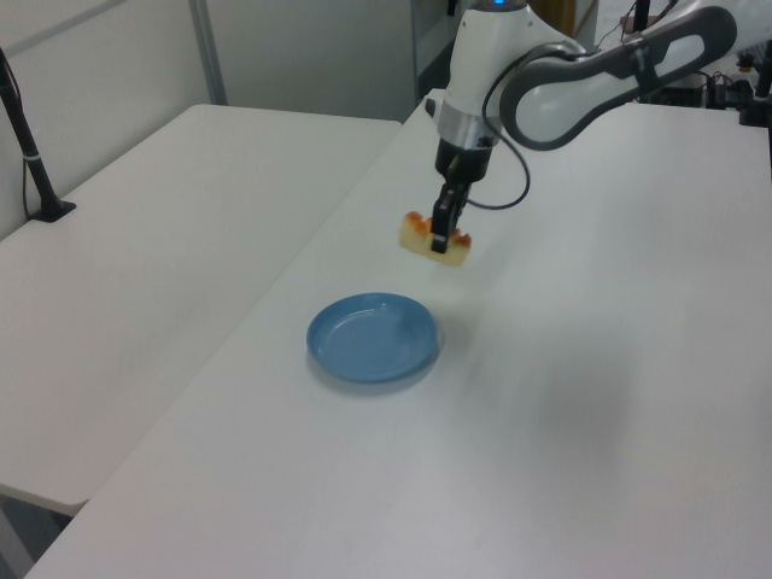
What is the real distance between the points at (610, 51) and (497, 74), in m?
0.150
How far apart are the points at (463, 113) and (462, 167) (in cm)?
7.9
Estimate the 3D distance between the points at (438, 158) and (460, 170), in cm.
3.8
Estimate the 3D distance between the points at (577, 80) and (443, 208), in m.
0.263
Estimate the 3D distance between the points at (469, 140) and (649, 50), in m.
0.254
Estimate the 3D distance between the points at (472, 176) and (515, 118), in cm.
16.7
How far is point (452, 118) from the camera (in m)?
0.959
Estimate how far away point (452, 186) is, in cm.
101.7
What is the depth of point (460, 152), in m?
1.008
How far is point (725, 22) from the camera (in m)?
0.772
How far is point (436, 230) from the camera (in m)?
1.048
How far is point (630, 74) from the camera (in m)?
0.804
